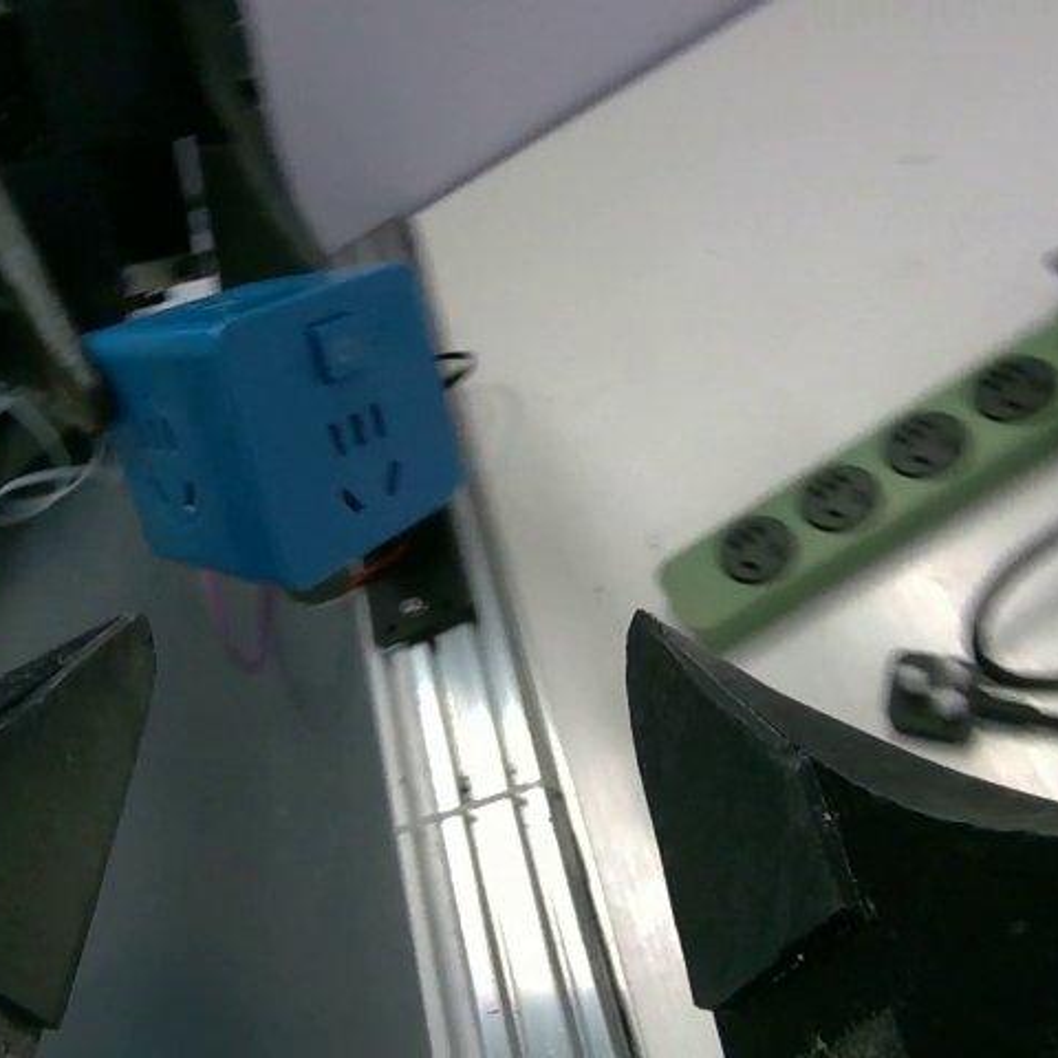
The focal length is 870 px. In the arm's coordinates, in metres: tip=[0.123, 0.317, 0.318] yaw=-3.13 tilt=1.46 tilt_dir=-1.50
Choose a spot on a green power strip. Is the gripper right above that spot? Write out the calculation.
Green power strip: at (1023, 402)
Spot straight below the gripper: (764, 902)
Gap right in the picture: about 0.159 m
Gap up in the picture: about 0.192 m
Picture right, in the arm's axes = (cos(yaw), sin(yaw)) = (cos(-3.13), sin(-3.13)) = (-1.000, -0.012)
Picture up, in the arm's axes = (-sin(yaw), cos(yaw)) = (0.012, -1.000)
Move = gap right * picture right + gap up * picture up = 0.159 * (-1.000, -0.012) + 0.192 * (0.012, -1.000) = (-0.157, -0.194) m
Target = tip + move = (0.123, 0.317) + (-0.157, -0.194) = (-0.034, 0.123) m
Distance to move = sqrt((-0.157)^2 + (-0.194)^2) = 0.250 m
Lined up (within 0.02 m)? 0.250 >= 0.02, so no
